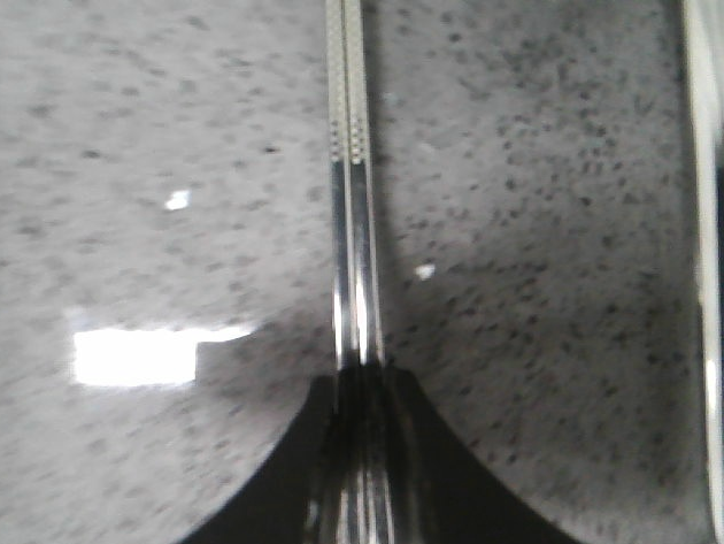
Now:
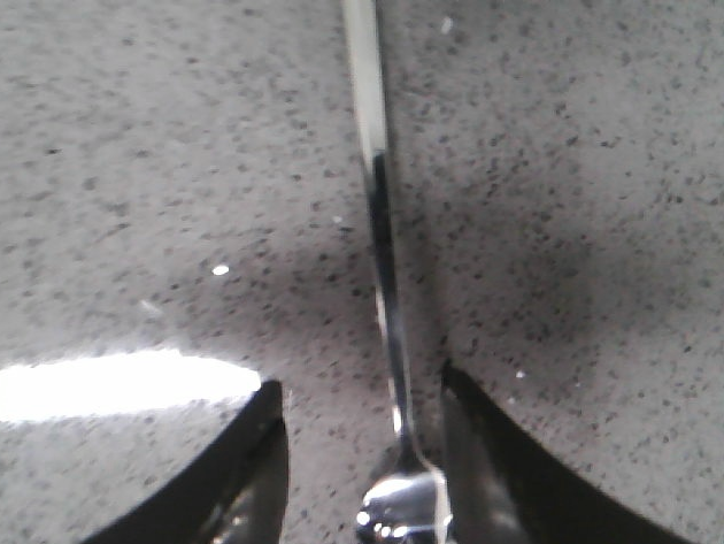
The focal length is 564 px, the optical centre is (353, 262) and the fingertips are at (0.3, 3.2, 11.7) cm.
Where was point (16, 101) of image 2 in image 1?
[228, 83]
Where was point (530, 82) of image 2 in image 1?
out of view
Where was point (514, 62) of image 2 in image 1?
out of view
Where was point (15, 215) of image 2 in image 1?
[223, 226]
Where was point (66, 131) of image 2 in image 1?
[287, 126]
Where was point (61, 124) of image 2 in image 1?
[282, 116]
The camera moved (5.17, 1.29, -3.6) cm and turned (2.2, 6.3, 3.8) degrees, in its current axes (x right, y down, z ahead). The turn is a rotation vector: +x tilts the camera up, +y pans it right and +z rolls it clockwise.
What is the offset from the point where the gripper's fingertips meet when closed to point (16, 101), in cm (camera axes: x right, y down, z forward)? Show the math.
Same point in image 1: (228, 83)
Lens distortion: small
Without the rotation = (228, 83) rotated by (-2.2, -6.3, -3.8) degrees = (152, 112)
Shift in x = 152 - 16 = 136 px
Pixels from centre = 152 - 353 = -201 px
Depth = (focal length × move right - pixels from centre × move ahead) / shift = (564 × 5.17 - (-201) × (-3.6)) / 136 = (2915.88 - 723.6) / 136 = 2192.28 / 136 = 16.1 cm
Right of the camera = (x - centre x) × depth / focal length = (16 - 353) × 16.1 / 564 = -9.6 cm
Down from the camera = (y - centre y) × depth / focal length = (101 - 262) × 16.1 / 564 = -4.6 cm
Offset = (right, down, depth) - fingertips = (-9.6, -4.6, 16.1) - (0.3, 3.2, 11.7) = (-9.9, -7.8, 4.4) cm
Would closing now pinch that exact spot? no
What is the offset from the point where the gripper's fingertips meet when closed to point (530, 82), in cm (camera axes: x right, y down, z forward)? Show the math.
Same point in image 1: out of view, so can't triangulate
Estimated depth ≈ 16.9 cm
Right of the camera = (x - centre x) × depth / focal length = (530 - 353) × 16.9 / 564 = 5.3 cm
Down from the camera = (y - centre y) × depth / focal length = (82 - 262) × 16.9 / 564 = -5.4 cm
Offset = (right, down, depth) - fingertips = (5.3, -5.4, 16.9) - (0.3, 3.2, 11.7) = (5.0, -8.6, 5.2) cm
Would closing now pinch that exact spot? no
